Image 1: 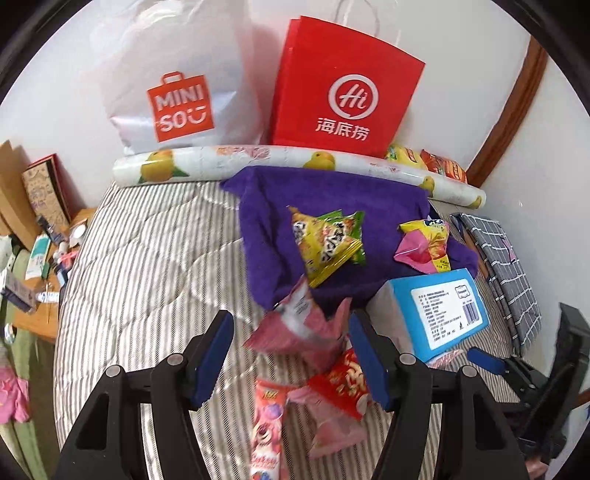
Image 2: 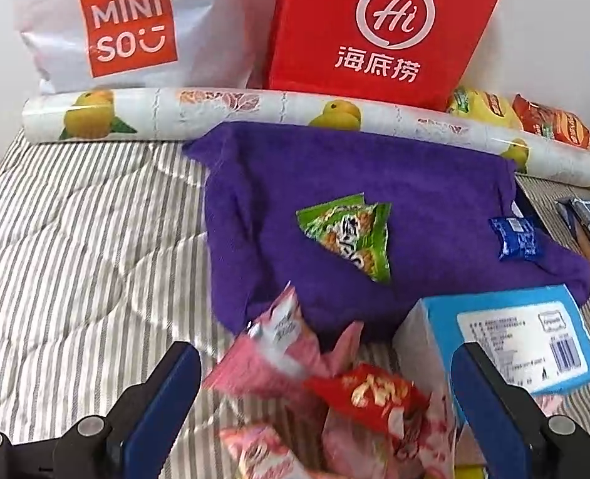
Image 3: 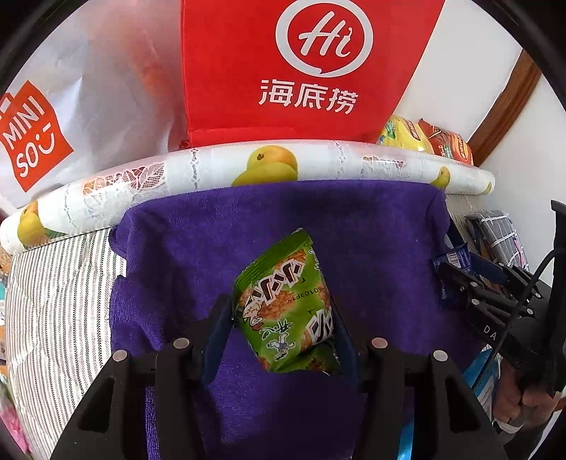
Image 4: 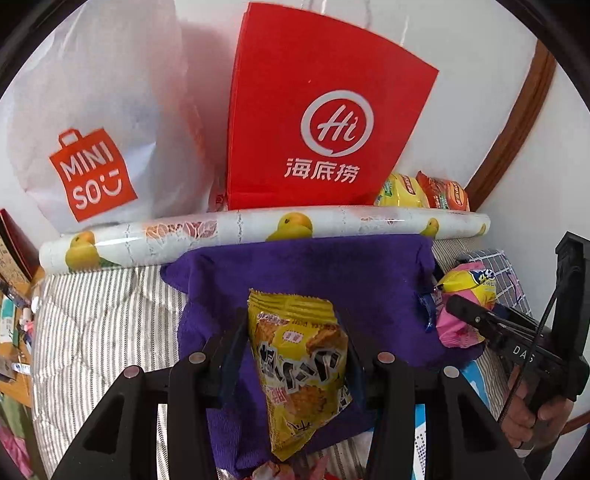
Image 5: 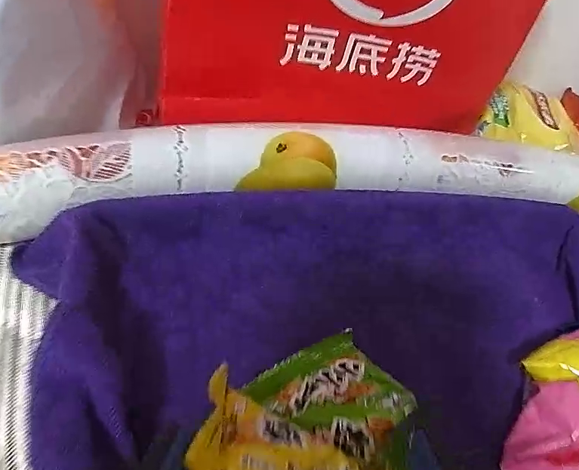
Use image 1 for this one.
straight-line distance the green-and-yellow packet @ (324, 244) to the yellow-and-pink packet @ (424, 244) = 0.15 m.
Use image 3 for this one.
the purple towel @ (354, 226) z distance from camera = 0.20 m.
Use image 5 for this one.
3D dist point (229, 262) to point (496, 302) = 0.16 m.
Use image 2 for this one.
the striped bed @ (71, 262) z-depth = 0.27 m.
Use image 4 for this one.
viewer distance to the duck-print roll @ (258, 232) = 0.24 m.
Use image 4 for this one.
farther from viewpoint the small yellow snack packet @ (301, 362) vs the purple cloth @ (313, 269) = The purple cloth.
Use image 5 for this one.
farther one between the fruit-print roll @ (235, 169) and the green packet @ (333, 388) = The fruit-print roll.
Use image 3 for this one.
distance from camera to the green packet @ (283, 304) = 0.09 m.
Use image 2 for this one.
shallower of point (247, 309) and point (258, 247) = Point (247, 309).
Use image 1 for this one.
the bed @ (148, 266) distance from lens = 0.23 m.
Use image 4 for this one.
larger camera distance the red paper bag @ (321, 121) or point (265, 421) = The red paper bag @ (321, 121).
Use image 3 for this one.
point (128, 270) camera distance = 0.11 m.
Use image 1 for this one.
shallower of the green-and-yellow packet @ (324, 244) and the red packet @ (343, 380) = The red packet.
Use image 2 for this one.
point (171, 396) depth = 0.09 m.
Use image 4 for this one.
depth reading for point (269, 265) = 0.25 m.
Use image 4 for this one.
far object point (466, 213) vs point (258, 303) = Point (466, 213).
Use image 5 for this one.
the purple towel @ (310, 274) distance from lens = 0.25 m.
